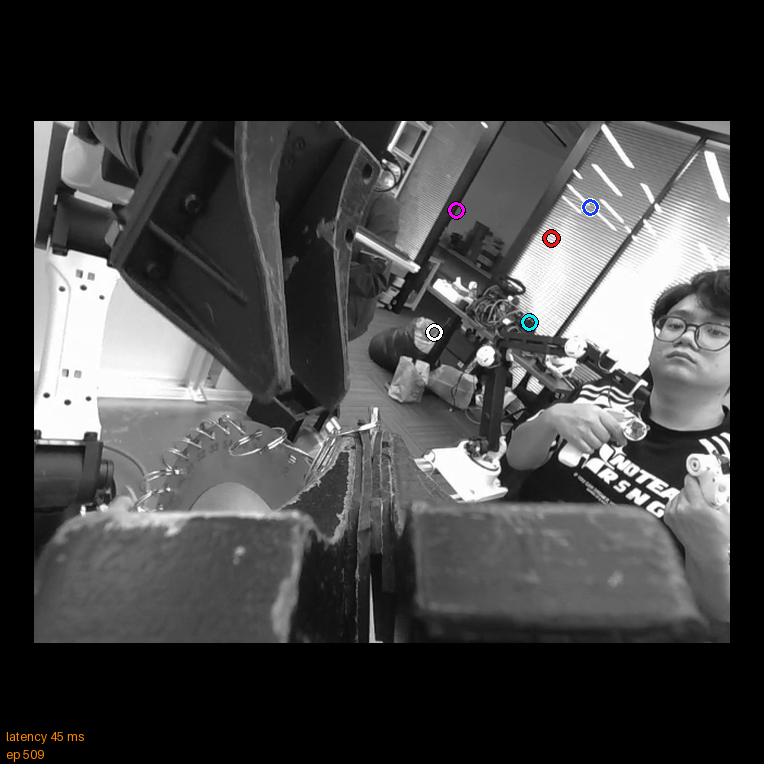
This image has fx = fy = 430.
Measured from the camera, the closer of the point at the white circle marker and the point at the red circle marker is the point at the white circle marker.
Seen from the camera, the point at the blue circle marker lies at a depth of 3.83 meters.
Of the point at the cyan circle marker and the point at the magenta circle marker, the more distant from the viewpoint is the point at the magenta circle marker.
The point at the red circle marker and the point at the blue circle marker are 0.41 meters apart.
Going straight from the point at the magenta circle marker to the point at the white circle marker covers 1.84 meters.
